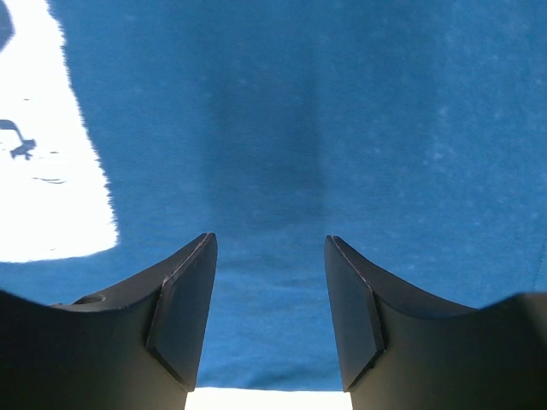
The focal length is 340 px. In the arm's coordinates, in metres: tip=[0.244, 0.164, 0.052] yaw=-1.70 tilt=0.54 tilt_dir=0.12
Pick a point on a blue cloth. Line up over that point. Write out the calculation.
Blue cloth: at (272, 125)
Where the gripper would land: (280, 211)
Offset right in the picture: about -0.005 m
Offset up in the picture: about 0.047 m
Picture right, in the arm's axes = (cos(yaw), sin(yaw)) = (cos(-1.70), sin(-1.70)) = (-0.129, -0.992)
Picture up, in the arm's axes = (-sin(yaw), cos(yaw)) = (0.992, -0.129)
Move = offset right * picture right + offset up * picture up = -0.005 * (-0.129, -0.992) + 0.047 * (0.992, -0.129) = (0.047, -0.001) m
New position = tip + move = (0.244, 0.164) + (0.047, -0.001) = (0.291, 0.163) m
Length of the move = sqrt(0.047^2 + (-0.001)^2) = 0.047 m
Lined up to begin with (within 0.02 m)? 0.047 >= 0.02, so no
